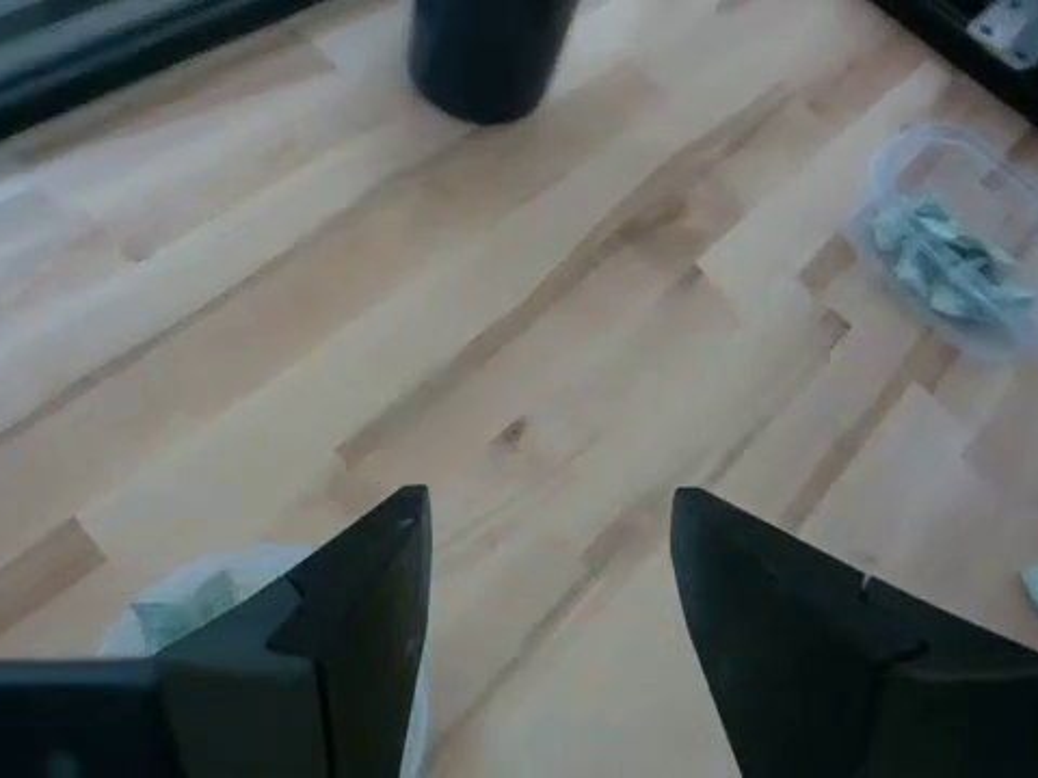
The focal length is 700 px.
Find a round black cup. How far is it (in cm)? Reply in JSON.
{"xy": [487, 42], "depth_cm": 35.9}
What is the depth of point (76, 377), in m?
0.30
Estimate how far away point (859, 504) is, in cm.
34.9
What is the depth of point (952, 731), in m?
0.05
